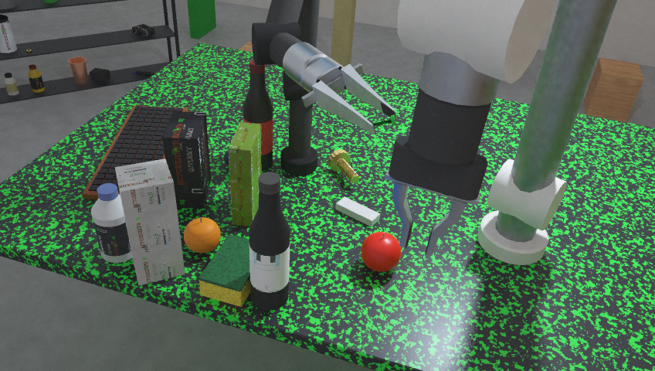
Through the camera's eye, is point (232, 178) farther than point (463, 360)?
Yes

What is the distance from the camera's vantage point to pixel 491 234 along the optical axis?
1.005m

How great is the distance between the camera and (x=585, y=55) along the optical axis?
777 mm

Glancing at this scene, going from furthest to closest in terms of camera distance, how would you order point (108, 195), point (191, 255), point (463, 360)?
point (191, 255)
point (108, 195)
point (463, 360)

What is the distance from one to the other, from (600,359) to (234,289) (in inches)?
22.00

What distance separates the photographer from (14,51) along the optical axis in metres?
2.518

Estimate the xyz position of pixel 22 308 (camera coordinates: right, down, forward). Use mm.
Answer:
(-876, 352, 1617)

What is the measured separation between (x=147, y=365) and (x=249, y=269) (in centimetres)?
77.2

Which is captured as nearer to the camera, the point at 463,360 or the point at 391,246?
the point at 463,360

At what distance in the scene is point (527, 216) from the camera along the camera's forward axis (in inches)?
37.00

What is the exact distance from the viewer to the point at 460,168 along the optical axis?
1.759 feet

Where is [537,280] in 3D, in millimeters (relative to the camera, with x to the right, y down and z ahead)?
(360, 164, 966)

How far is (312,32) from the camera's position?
100.6cm

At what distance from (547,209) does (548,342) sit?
0.689 ft

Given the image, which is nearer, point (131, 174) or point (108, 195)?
point (131, 174)

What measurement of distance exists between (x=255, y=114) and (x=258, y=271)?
15.08 inches

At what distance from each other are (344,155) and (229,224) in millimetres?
294

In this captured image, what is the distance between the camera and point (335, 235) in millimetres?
1031

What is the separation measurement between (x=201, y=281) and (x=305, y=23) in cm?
47.6

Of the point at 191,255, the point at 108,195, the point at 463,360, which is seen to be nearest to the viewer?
the point at 463,360

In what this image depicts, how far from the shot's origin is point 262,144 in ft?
3.766

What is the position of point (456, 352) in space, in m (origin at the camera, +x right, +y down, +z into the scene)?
(0.192, 0.248, 0.833)

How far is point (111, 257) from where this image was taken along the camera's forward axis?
935 millimetres
